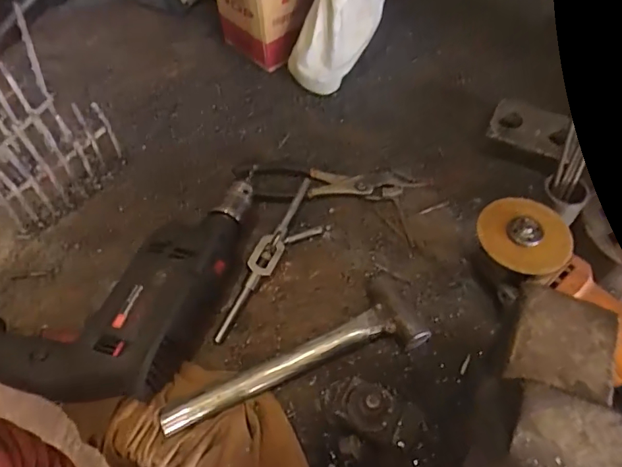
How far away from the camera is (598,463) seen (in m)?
0.23

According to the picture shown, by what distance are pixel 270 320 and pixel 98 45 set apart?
1.625 feet

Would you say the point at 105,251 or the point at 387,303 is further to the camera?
the point at 105,251

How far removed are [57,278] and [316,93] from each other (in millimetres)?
379

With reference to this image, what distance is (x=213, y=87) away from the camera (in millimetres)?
626

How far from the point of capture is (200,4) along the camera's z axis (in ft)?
2.19

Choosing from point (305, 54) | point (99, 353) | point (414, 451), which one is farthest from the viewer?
point (305, 54)

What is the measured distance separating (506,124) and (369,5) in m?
0.21

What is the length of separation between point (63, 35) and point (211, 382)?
551mm

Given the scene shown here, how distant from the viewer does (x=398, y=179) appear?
0.55 meters

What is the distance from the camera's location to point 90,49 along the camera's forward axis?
0.66m

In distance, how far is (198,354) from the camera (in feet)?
1.45

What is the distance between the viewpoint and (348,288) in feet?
1.60

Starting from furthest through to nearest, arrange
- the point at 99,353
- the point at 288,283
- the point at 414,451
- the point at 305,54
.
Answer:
the point at 305,54 > the point at 288,283 > the point at 99,353 > the point at 414,451

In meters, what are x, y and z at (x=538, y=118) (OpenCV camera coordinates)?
(0.271, -0.137, 0.563)

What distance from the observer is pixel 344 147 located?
587 mm

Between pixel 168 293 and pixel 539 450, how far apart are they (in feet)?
0.98

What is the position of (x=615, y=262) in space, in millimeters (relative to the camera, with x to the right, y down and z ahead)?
(299, 28, 465)

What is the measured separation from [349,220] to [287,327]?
14.2 centimetres

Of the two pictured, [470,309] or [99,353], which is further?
[470,309]

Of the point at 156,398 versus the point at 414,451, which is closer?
the point at 414,451

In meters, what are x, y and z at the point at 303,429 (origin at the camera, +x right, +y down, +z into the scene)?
(-0.007, 0.170, 0.411)

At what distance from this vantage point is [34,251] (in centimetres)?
50.4
